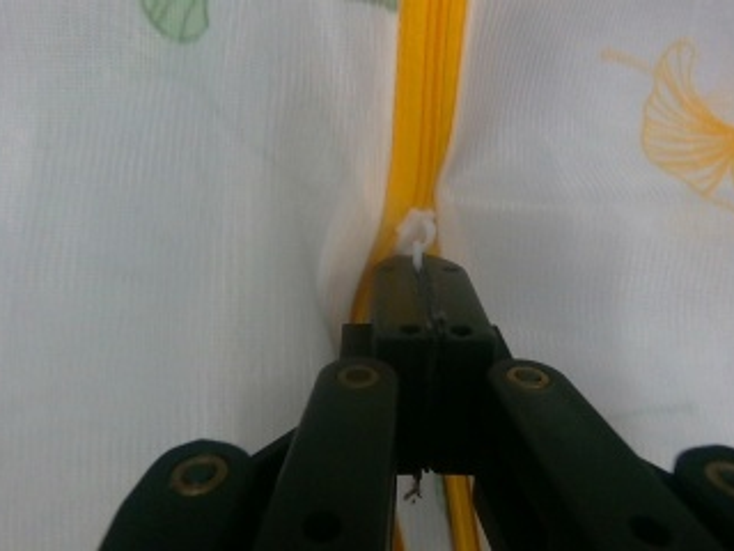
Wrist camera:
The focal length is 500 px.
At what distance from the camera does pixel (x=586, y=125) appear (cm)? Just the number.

13.7

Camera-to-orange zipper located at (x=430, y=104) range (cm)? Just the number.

11.0

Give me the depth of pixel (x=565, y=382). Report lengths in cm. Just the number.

6.9

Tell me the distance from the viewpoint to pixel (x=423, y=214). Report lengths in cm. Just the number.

10.9

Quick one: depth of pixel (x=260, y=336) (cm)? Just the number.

9.8

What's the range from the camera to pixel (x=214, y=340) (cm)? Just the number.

9.8

